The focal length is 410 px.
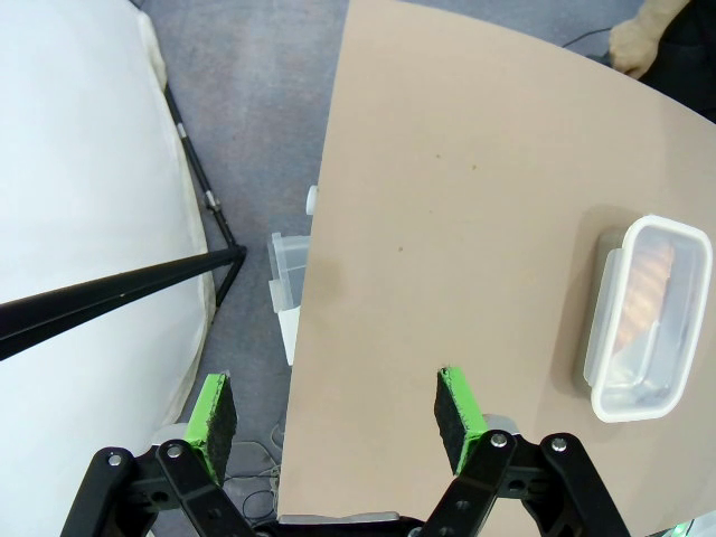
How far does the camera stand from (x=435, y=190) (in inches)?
13.12

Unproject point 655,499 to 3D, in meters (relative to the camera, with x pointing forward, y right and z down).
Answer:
(0.403, 0.425, 0.322)

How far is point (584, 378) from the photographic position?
14.38 inches

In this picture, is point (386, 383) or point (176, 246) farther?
point (176, 246)

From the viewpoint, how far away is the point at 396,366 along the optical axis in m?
0.352

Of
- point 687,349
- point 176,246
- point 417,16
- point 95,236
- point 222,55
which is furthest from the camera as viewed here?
point 222,55

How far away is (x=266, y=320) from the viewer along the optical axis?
1259mm

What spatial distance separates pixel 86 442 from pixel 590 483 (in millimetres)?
756

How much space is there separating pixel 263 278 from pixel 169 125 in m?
0.570

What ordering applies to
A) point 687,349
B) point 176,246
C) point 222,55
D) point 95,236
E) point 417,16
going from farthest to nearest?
point 222,55
point 176,246
point 95,236
point 687,349
point 417,16

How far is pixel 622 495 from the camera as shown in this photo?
395 mm

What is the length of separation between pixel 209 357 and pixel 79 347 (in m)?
0.724

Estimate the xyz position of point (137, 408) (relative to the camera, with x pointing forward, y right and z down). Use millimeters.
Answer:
(752, -475, 289)

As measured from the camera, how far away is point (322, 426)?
0.356 meters

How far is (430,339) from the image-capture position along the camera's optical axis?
350mm

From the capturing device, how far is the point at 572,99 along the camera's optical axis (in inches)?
12.92

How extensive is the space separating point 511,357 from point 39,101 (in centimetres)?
82.1

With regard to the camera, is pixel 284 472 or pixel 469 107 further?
pixel 284 472

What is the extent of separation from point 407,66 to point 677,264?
35.9 cm

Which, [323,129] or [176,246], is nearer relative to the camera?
[176,246]

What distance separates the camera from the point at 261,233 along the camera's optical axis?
1220 mm

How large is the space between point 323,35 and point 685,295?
47.64 inches

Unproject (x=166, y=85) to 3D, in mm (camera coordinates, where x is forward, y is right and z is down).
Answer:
(1131, -629, -620)
